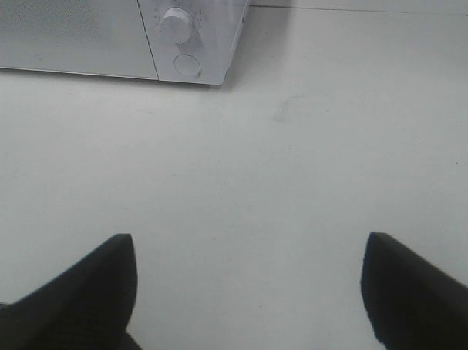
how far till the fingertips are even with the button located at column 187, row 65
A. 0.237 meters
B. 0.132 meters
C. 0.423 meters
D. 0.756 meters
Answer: C
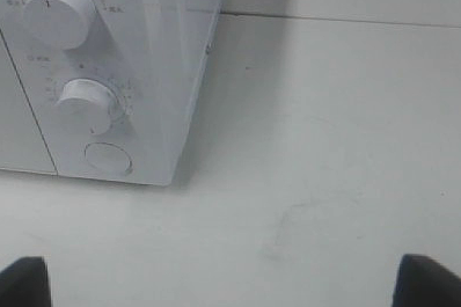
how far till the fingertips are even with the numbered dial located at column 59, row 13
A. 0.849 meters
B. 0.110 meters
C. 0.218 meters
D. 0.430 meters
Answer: C
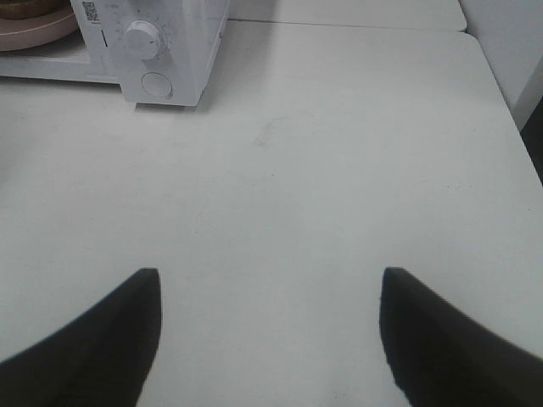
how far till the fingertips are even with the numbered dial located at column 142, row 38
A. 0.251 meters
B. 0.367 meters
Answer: B
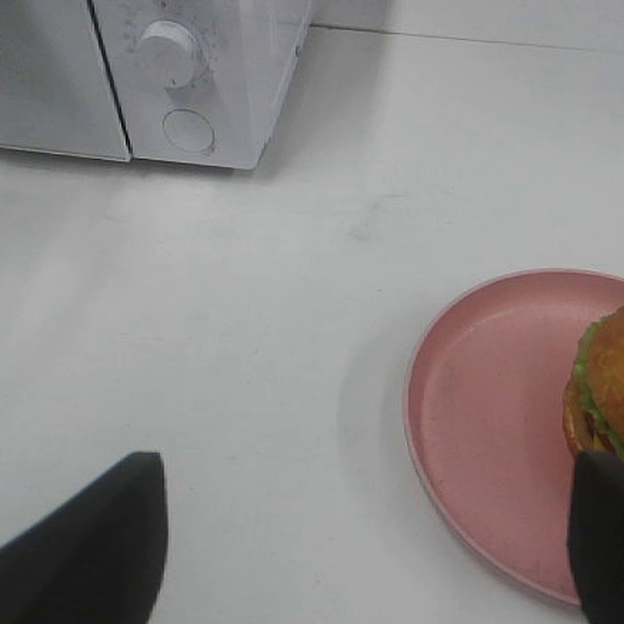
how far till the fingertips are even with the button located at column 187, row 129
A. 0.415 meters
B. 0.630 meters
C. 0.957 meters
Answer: A
